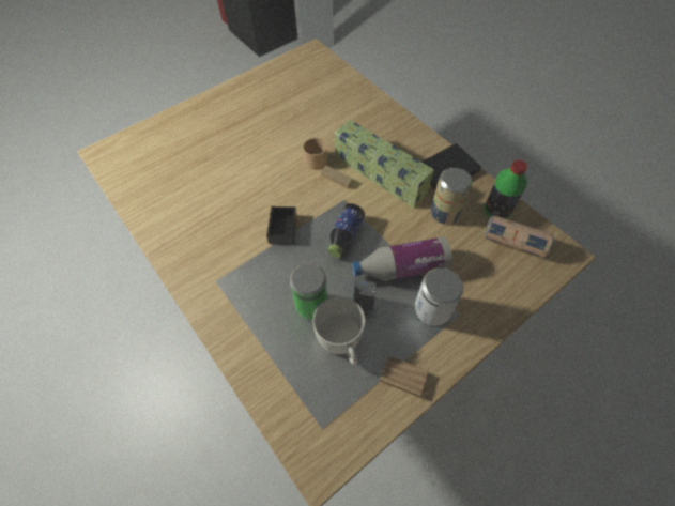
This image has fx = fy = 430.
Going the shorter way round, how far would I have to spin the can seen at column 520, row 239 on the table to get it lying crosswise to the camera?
around 24°
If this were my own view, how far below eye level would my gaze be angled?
around 59°
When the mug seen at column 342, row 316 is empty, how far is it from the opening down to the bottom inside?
around 0.070 m
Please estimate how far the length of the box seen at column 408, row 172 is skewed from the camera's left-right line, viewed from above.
around 41°
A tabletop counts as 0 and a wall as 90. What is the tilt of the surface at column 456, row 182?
around 0°
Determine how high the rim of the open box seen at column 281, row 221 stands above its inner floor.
around 0.025 m
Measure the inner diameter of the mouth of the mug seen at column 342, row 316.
around 0.090 m
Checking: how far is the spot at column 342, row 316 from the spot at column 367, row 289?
around 0.083 m
